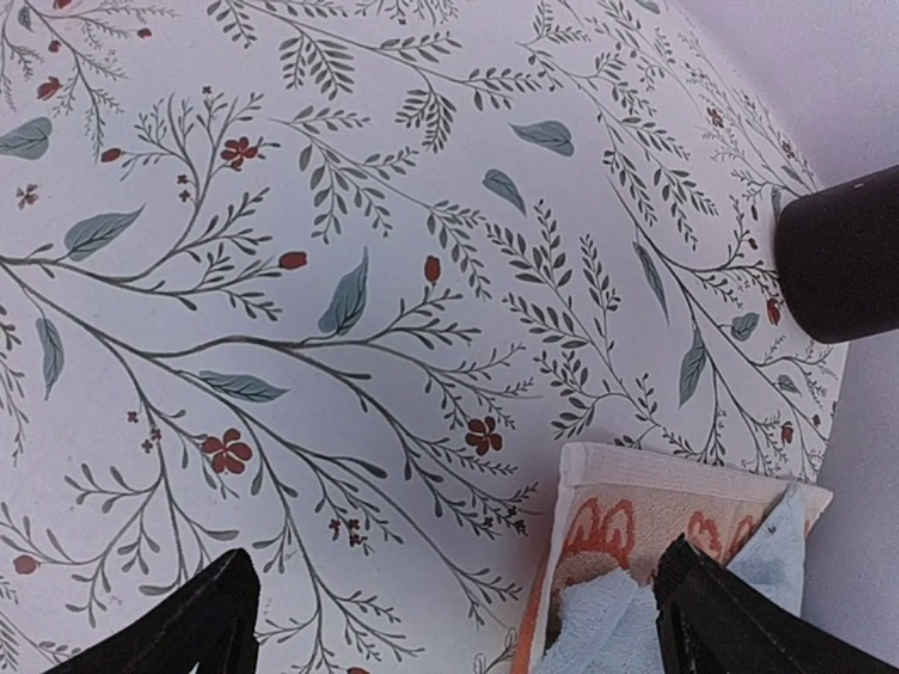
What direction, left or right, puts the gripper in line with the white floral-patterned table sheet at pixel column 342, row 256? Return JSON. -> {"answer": "left"}
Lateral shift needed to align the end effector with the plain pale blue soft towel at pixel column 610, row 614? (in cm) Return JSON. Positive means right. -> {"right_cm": 5.7}
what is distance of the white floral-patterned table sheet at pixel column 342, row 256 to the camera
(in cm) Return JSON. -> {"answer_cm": 16.3}
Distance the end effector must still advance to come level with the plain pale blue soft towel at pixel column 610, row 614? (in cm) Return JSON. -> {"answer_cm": 2.8}
